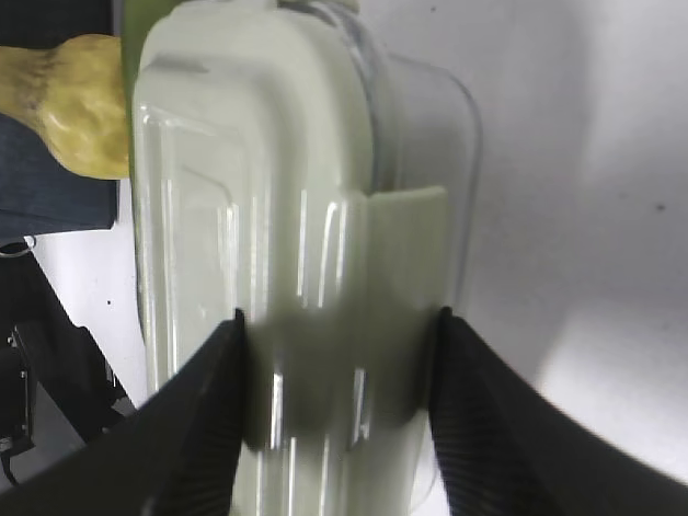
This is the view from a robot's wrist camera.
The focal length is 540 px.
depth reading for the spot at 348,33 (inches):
3.8
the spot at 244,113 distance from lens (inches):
4.1
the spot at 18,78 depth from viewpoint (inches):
9.5
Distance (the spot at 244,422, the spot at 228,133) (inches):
2.3
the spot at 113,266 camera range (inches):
16.5
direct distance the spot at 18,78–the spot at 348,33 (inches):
8.2
